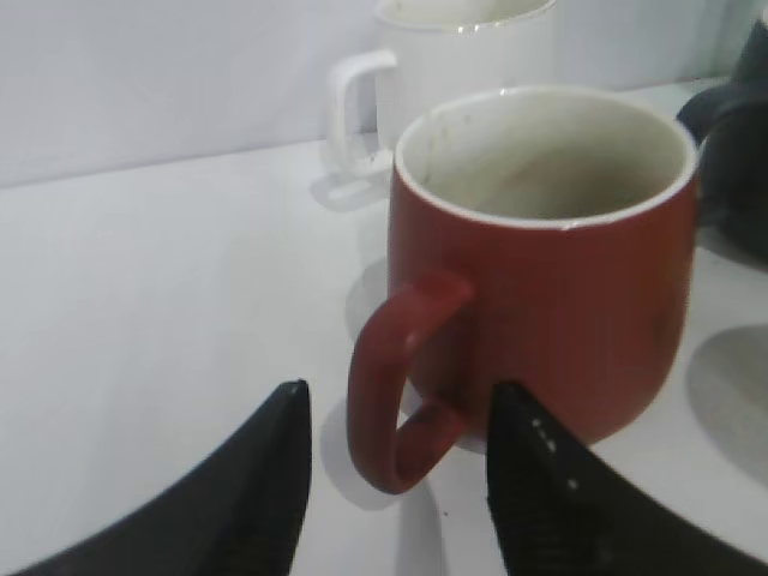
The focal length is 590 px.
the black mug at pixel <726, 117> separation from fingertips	16.7cm
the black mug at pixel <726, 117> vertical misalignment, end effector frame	5.1cm up
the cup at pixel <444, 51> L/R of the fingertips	right
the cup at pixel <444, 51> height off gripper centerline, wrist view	7.2cm up
